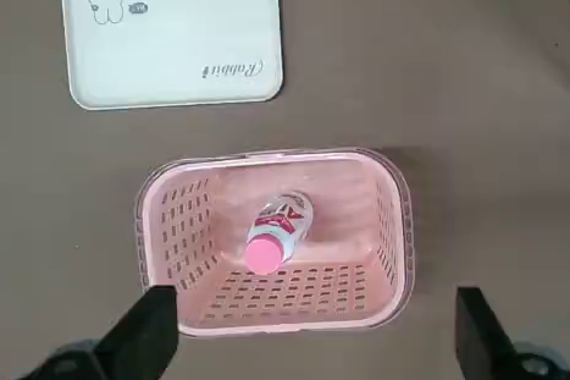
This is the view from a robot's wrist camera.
Q1. Is the pink cap leftwards compared to the claw? Return a boolean.
A1. True

Q2. Figure out whether the small bottle lies left or right of the hand.
A2. Left.

Q3. how far ahead along the gripper direction is the small bottle
A3. ~349 millimeters.

